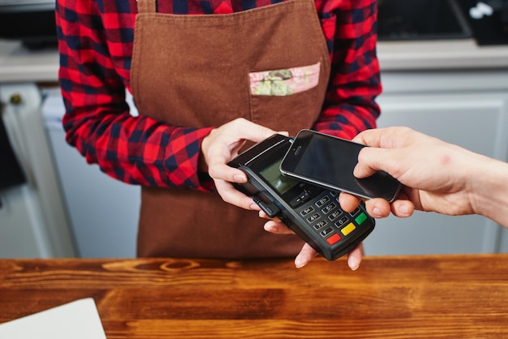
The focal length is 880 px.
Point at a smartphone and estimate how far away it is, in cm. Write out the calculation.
Position in the image: (334, 166)
Edge pixels: (289, 148), (398, 192)
Apparent span = √((398 - 289)² + (192 - 148)²) = 118 px
True span ≈ 11.7 cm
Depth = focal length · true span / apparent span = 880 · 11.7 / 118 = 87.3 cm
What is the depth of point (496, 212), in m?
0.82
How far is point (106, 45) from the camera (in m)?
0.97
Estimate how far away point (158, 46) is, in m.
0.95
